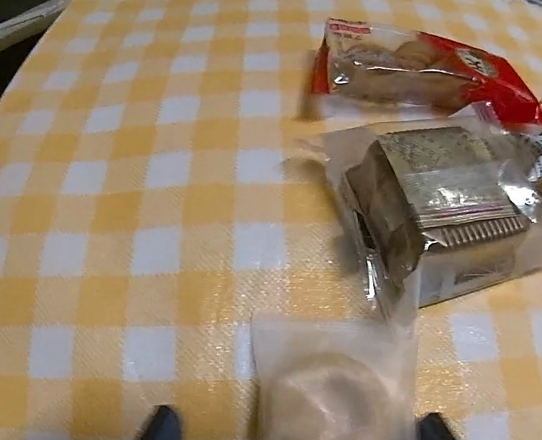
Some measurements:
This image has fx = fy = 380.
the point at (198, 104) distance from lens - 20.5 centimetres
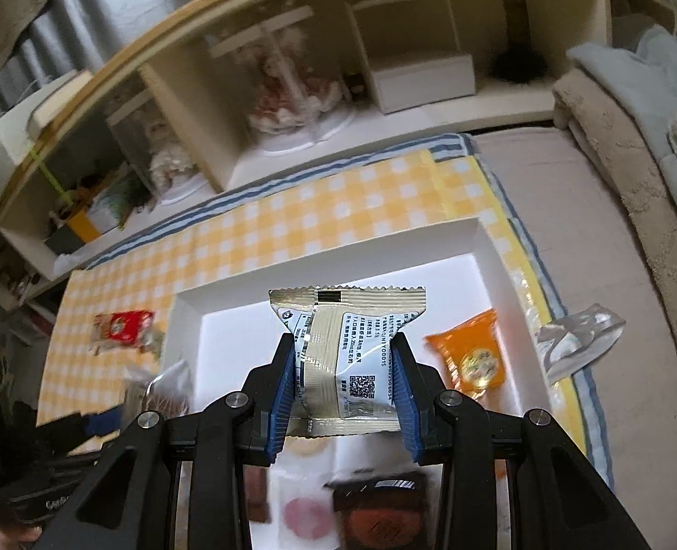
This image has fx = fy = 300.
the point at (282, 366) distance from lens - 9.0 centimetres
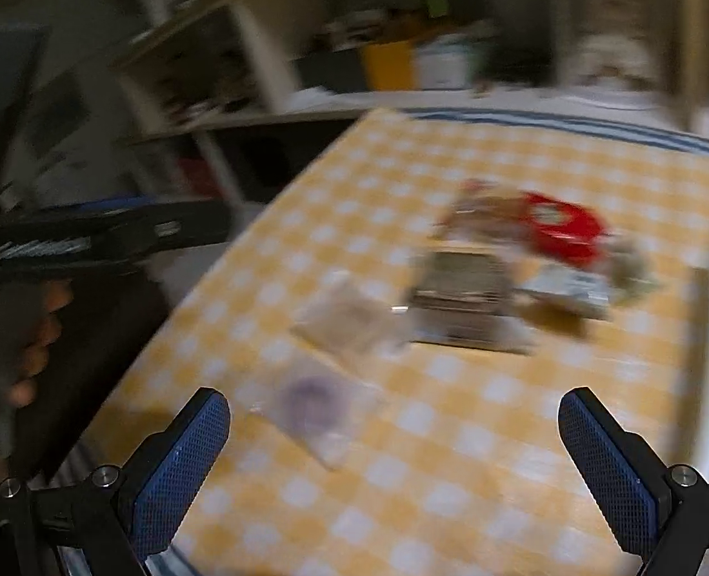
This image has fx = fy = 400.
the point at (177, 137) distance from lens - 105.6 centimetres
